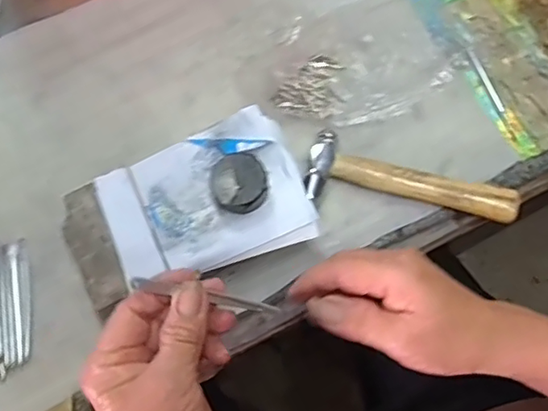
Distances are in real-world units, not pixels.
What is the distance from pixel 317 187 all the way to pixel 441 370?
6.68 inches

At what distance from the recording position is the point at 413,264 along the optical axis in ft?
1.03

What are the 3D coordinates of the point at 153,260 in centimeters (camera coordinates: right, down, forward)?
(-8.2, 3.8, 39.0)

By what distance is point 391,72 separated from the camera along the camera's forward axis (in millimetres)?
469

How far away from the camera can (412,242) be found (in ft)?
1.42

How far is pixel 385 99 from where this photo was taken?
1.518 feet

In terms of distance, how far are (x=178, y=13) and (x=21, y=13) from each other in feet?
0.45

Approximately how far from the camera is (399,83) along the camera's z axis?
18.33 inches

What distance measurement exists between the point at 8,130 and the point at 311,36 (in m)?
0.26

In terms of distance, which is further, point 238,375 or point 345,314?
point 238,375

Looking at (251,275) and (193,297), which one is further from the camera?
(251,275)

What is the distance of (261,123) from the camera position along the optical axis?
1.354ft

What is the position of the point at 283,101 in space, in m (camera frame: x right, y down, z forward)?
(0.008, -0.084, 0.466)

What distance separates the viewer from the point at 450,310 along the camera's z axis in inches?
12.09

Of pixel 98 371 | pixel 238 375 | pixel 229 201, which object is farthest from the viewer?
pixel 238 375

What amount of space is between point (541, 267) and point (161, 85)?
74.1 centimetres

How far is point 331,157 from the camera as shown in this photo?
0.44 m

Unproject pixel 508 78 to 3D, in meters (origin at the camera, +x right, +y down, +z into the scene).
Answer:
(0.192, -0.104, 0.469)

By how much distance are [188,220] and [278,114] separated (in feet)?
0.41

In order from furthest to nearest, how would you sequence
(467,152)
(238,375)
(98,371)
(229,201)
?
1. (238,375)
2. (467,152)
3. (229,201)
4. (98,371)

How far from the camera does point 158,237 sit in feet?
1.30

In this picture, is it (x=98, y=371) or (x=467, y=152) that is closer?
(x=98, y=371)

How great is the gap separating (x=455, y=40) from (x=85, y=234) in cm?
33.1
